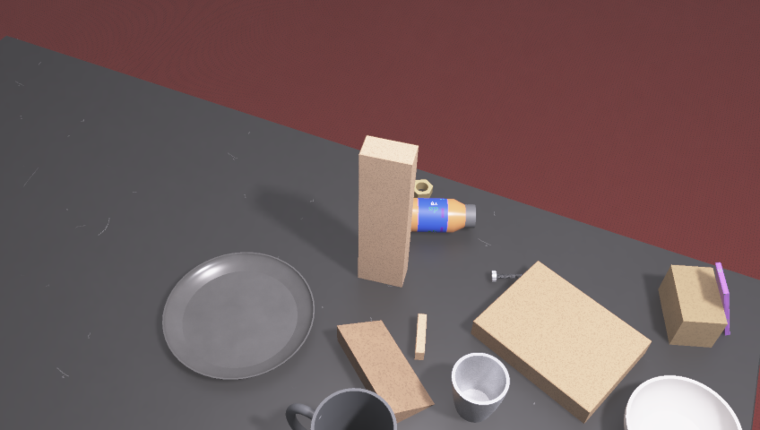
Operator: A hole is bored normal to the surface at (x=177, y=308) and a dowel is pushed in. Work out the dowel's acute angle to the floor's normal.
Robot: 25°
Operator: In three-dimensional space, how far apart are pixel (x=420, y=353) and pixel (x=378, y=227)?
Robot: 148mm
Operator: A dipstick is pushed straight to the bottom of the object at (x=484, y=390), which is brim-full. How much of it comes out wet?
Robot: 58mm
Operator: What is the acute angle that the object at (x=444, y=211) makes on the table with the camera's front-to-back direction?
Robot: 89°
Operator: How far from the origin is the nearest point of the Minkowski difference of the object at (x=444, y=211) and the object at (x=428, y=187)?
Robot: 22mm
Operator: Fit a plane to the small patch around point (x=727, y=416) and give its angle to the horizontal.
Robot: 81°
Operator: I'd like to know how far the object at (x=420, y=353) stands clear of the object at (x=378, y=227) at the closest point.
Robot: 51mm
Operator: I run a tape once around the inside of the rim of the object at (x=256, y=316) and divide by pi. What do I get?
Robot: 170mm
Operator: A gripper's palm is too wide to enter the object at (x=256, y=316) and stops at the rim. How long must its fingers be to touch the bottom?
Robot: 12mm
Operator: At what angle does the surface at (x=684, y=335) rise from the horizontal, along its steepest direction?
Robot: 90°
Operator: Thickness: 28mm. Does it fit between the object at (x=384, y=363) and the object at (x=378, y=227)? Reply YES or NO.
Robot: YES
